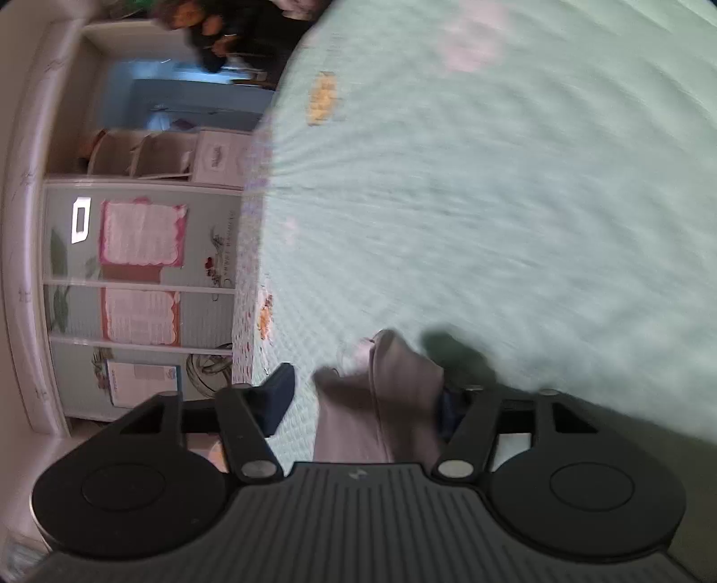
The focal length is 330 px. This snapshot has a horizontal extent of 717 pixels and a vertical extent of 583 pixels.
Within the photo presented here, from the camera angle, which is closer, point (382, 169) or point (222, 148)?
point (382, 169)

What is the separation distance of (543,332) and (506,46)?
13.4 cm

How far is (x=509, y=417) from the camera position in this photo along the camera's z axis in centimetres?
8.1

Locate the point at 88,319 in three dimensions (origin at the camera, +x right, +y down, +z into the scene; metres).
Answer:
(-1.975, 0.205, 1.848)

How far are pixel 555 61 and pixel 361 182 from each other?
0.594 feet

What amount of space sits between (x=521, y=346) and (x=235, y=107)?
4308 millimetres

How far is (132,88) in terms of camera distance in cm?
278.7

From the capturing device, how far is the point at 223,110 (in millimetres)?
3396

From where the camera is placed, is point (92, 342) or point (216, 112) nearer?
point (92, 342)

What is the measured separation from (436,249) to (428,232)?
1.3cm

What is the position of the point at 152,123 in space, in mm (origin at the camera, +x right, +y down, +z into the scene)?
(-2435, -1974, 3041)

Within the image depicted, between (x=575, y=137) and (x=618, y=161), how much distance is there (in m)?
0.021

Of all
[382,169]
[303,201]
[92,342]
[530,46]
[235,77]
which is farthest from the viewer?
[235,77]

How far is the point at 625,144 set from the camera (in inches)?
3.03

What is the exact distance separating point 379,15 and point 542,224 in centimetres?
27.1

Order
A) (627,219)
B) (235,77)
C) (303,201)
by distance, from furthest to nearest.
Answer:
(235,77) > (303,201) > (627,219)

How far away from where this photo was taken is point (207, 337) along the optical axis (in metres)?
2.287

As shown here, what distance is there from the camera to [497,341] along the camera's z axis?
13.2cm

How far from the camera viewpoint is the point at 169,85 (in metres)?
3.010

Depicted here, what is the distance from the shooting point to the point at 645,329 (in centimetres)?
7.3

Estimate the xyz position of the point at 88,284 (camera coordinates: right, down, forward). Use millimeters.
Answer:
(-1915, -45, 1798)

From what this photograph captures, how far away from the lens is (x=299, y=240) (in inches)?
16.63

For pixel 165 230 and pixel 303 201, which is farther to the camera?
pixel 165 230
